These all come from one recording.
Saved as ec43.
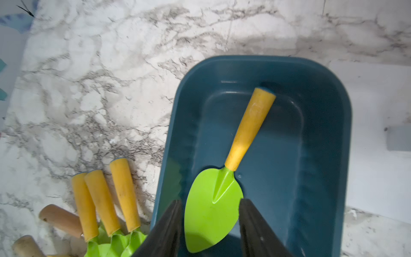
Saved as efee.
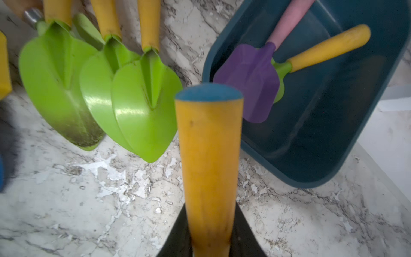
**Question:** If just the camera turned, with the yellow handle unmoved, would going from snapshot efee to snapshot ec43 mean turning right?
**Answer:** yes

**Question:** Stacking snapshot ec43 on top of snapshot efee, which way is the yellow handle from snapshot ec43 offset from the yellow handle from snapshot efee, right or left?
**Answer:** left

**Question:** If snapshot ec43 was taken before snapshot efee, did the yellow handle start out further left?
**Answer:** yes

